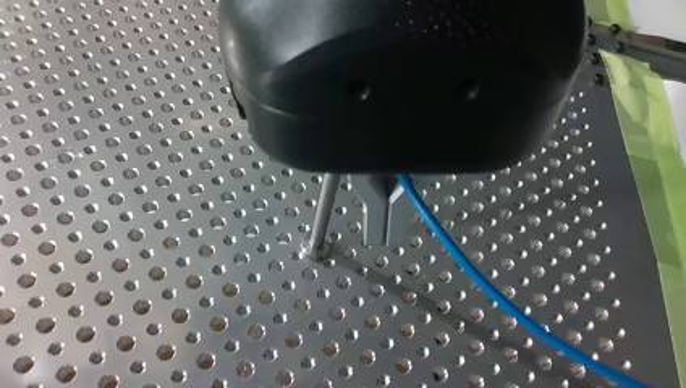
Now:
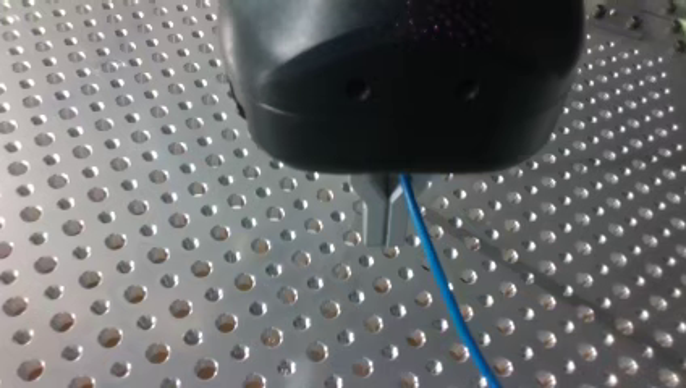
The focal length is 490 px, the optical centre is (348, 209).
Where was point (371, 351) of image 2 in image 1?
out of view
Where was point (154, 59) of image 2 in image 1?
[108, 142]
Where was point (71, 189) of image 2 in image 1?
[41, 287]
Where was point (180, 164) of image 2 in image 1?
[139, 250]
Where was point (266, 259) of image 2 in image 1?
[224, 336]
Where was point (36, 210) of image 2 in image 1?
[10, 312]
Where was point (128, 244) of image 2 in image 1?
[97, 337]
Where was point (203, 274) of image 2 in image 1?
[167, 356]
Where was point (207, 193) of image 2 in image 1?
[167, 276]
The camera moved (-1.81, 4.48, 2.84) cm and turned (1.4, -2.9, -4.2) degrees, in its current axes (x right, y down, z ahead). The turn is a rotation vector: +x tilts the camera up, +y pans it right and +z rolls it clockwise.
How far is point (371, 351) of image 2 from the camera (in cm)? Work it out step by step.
Same point in image 1: out of view, so can't triangulate
Depth ≈ 21.3 cm
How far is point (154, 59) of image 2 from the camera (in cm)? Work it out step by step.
Same point in image 1: (108, 142)
Lens distortion: small
Without the rotation = (108, 142) rotated by (-1.4, 2.9, 4.2) degrees = (144, 140)
Disparity in y = 140 - 59 = 81 px
Pixels from centre = 140 - 209 = -69 px
Depth = (focal length × move down - pixels from centre × move ahead) / disparity = (490 × 4.48 - (-69) × 2.84) / 81 = (2195.2 - (-195.96)) / 81 = 2391.16 / 81 = 29.5 cm
